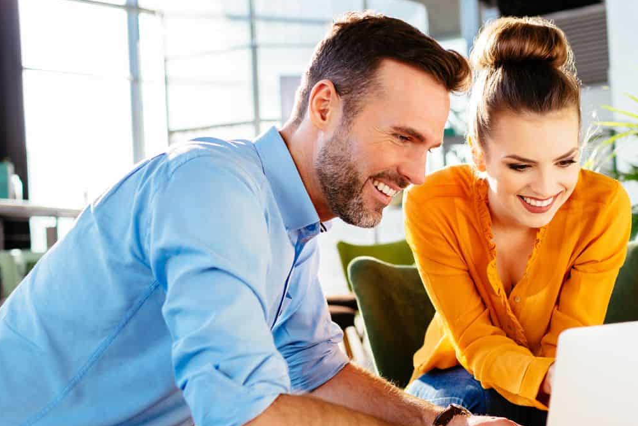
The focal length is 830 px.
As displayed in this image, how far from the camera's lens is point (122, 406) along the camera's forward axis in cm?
118

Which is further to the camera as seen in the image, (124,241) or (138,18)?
(138,18)

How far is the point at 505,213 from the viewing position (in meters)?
1.89

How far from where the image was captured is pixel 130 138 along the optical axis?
860 cm

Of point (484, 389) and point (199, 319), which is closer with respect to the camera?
point (199, 319)

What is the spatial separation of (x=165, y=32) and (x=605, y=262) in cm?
765

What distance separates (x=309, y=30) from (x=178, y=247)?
26.8 feet

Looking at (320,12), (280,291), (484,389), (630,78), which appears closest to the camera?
(280,291)

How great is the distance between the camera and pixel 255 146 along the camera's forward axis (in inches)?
53.5

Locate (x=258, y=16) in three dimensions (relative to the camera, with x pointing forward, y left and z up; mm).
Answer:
(8783, 627, 2045)

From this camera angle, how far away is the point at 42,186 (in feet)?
25.9

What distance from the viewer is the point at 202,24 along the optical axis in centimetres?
883

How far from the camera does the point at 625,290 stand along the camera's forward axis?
86.9 inches

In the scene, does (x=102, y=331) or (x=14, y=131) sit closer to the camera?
(x=102, y=331)

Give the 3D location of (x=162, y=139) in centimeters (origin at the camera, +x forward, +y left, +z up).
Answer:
(883, 163, 77)

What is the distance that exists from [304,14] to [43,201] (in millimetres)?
3313

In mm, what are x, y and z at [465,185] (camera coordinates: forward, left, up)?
(1967, -350, 65)

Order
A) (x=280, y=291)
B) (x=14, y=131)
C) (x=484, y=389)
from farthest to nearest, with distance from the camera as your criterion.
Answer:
(x=14, y=131) > (x=484, y=389) > (x=280, y=291)

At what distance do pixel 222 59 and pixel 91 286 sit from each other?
25.7 ft

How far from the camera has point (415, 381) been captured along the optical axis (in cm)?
191

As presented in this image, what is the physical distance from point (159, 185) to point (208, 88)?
781cm

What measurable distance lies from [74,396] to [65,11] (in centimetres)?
766

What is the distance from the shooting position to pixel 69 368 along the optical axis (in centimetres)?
118
